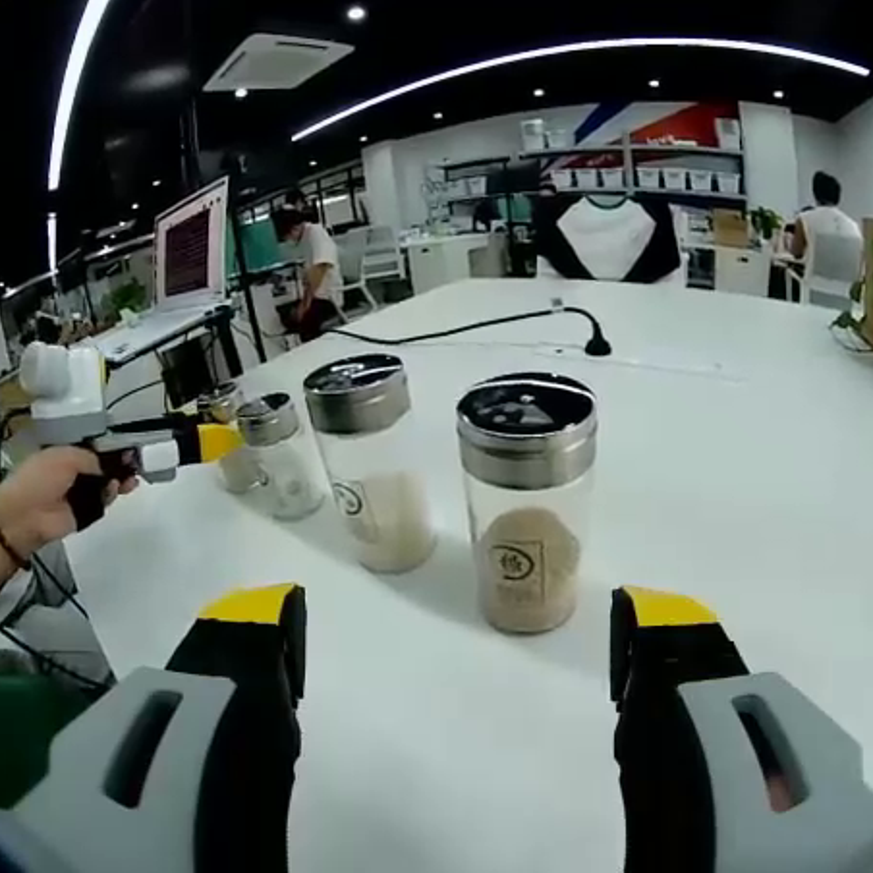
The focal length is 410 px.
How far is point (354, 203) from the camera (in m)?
5.546
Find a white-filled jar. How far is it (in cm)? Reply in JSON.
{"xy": [356, 394], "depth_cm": 18.4}
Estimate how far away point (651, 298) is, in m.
0.793
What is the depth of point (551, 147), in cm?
432.7
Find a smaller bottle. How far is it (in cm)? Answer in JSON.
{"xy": [275, 449], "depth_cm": 25.6}
